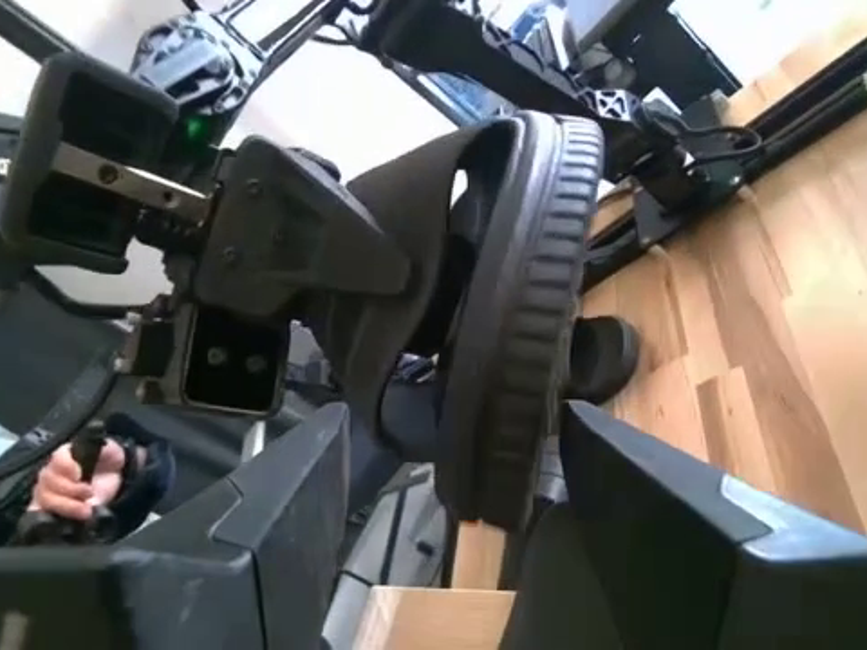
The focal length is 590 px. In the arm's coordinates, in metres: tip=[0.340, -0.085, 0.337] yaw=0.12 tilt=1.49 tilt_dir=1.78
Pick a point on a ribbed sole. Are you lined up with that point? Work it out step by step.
Ribbed sole: at (519, 309)
Where the gripper would land if lowered vertically: below the picture
Gap right in the picture: about 0.019 m
Gap up in the picture: about 0.020 m
Picture right, in the arm's axes = (cos(yaw), sin(yaw)) = (cos(0.12), sin(0.12)) = (0.993, 0.120)
Picture up, in the arm's axes = (-sin(yaw), cos(yaw)) = (-0.120, 0.993)
Move = gap right * picture right + gap up * picture up = 0.019 * (0.993, 0.120) + 0.020 * (-0.120, 0.993) = (0.016, 0.022) m
Target = tip + move = (0.340, -0.085) + (0.016, 0.022) = (0.356, -0.063) m
Distance to move = sqrt(0.016^2 + 0.022^2) = 0.027 m
Lined up (within 0.02 m)? 0.027 >= 0.02, so no
